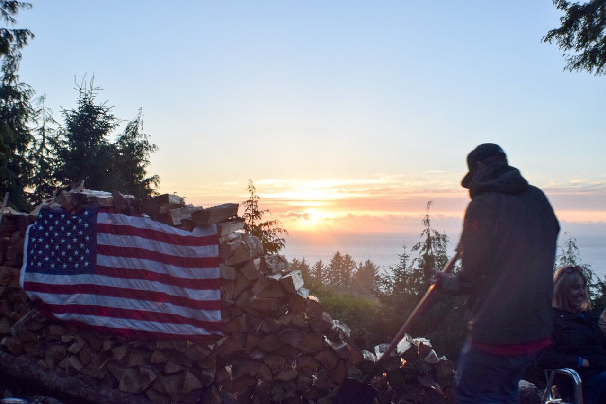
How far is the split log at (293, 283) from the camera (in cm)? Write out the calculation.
Opposite edges: (281, 285), (301, 273)
True span ≈ 23.1 cm
Span in pixels = √((301 - 281)² + (285 - 273)²) = 23 px
Focal length ≈ 420 px
Distance = focal length × true span / span in pixels = 420 × 23.1 / 23 = 421.8 cm
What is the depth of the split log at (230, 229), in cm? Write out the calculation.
Opposite edges: (217, 231), (244, 222)
True span ≈ 29.8 cm
Span in pixels = √((244 - 217)² + (231 - 222)²) = 28 px
Distance = focal length × true span / span in pixels = 420 × 29.8 / 28 = 447.0 cm
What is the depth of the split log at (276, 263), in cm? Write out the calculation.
Opposite edges: (260, 264), (289, 264)
True span ≈ 30.0 cm
Span in pixels = 289 - 260 = 29 px
Distance = focal length × true span / span in pixels = 420 × 30.0 / 29 = 434.5 cm
